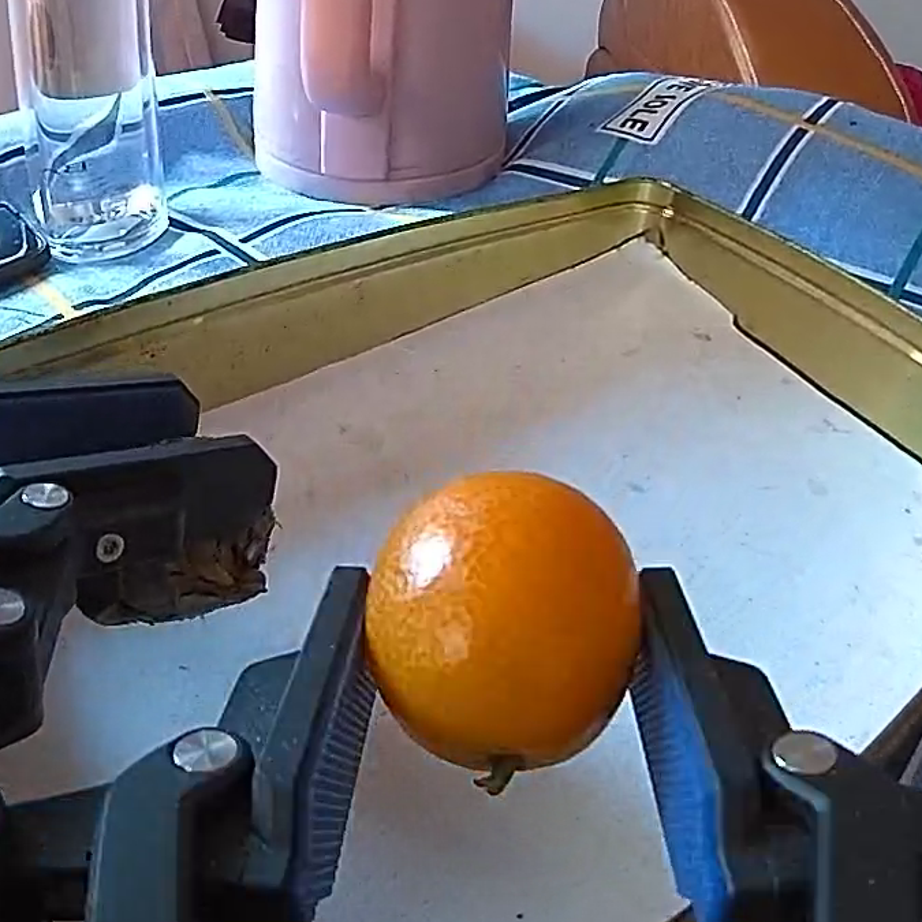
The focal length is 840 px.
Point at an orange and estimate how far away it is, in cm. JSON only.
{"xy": [504, 583], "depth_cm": 9.4}
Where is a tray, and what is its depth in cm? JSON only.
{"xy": [527, 294], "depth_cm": 29.9}
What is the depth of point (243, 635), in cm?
18.2
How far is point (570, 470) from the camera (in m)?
0.239
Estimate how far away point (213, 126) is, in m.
0.445
